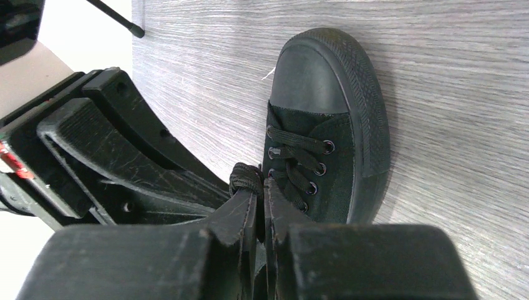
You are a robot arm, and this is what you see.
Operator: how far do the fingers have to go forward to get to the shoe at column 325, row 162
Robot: around 22 mm
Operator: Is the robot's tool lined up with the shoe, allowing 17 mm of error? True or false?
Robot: false
